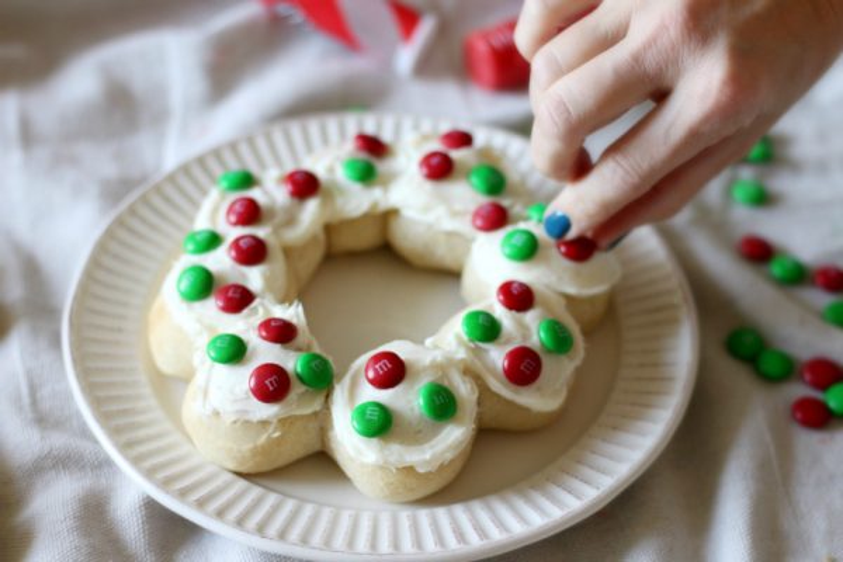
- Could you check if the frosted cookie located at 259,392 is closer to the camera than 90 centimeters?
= yep
